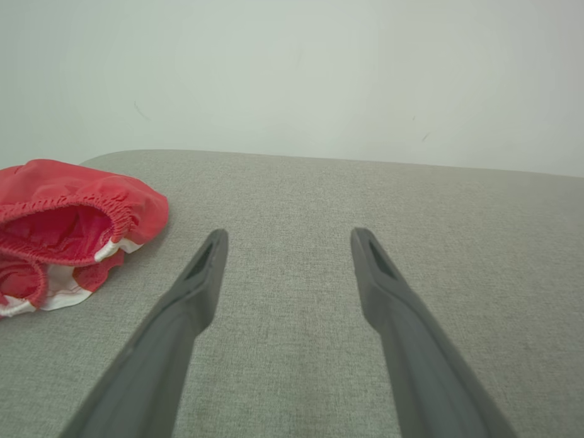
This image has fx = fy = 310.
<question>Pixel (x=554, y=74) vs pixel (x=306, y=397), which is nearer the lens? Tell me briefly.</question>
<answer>Pixel (x=306, y=397), I think.</answer>
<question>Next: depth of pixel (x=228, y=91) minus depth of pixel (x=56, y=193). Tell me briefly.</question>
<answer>by 39.8 centimetres</answer>
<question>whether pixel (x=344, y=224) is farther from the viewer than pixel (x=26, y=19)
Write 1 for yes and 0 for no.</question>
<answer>0</answer>
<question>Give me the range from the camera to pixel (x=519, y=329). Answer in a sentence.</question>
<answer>That's 21.5 centimetres.</answer>
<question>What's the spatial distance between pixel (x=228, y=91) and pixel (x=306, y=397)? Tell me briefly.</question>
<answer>Looks like 57.0 centimetres.</answer>
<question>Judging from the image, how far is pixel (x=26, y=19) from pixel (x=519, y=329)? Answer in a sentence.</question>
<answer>My estimate is 86.1 centimetres.</answer>
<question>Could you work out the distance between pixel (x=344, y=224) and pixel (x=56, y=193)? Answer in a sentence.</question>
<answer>The distance is about 23.7 centimetres.</answer>
